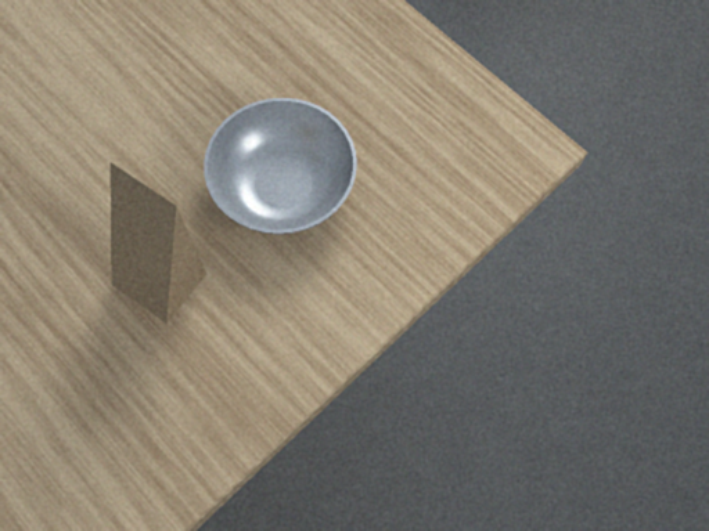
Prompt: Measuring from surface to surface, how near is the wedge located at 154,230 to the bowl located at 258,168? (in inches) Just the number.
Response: 2

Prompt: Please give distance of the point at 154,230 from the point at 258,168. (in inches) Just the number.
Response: 6

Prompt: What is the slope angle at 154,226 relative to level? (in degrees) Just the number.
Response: 68

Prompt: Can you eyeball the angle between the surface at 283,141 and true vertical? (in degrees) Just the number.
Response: 58

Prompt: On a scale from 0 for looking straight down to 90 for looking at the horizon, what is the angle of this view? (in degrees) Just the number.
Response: 21

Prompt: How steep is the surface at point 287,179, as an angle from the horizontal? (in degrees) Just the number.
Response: 0

